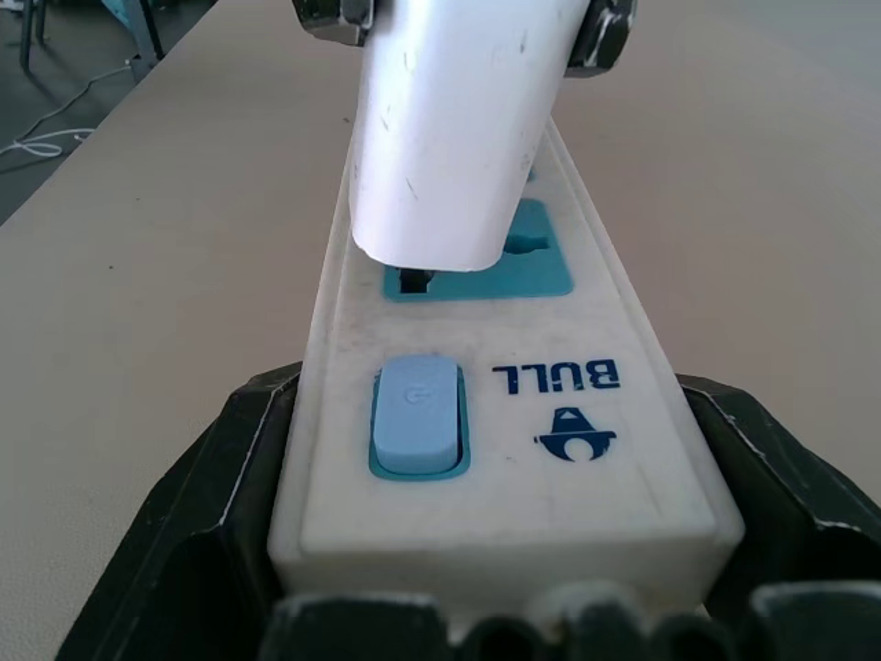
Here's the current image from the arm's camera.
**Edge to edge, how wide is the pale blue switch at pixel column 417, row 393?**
1.1 centimetres

